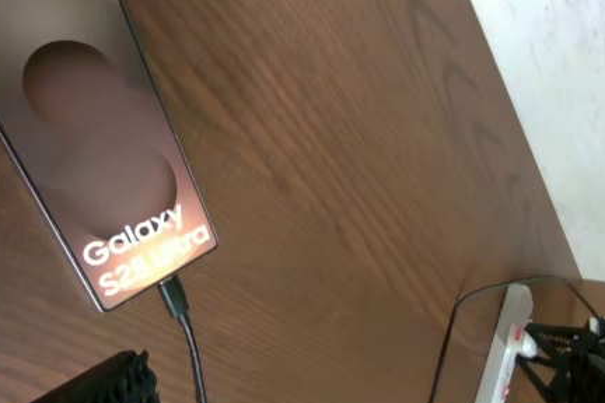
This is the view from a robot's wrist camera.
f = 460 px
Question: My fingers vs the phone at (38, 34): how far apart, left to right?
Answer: left 15.1 cm

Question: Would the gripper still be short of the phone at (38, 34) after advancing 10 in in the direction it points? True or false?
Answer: false

